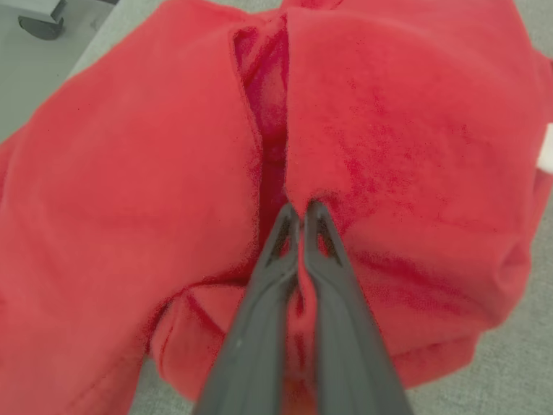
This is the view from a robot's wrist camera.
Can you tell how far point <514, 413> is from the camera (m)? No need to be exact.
Around 0.13m
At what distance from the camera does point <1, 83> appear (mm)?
Around 638mm
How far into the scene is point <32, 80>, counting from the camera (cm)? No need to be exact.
Around 65cm
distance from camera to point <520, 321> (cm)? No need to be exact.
Around 14cm
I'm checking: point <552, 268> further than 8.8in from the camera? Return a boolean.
False
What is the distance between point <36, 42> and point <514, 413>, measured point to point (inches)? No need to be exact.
Around 34in
